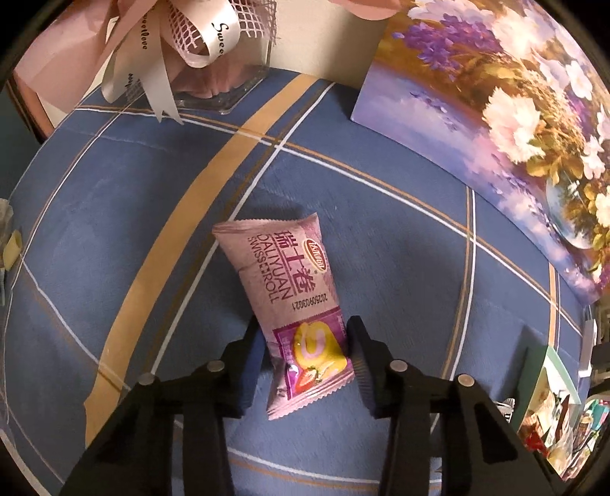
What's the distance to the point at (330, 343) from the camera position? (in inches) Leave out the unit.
4.2
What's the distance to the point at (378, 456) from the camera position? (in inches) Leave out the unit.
4.5
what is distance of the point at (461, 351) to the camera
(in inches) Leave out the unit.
5.8
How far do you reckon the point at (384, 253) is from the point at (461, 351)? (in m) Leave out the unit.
0.104
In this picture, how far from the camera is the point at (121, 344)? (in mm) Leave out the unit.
117
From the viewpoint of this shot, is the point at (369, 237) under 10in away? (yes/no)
Yes
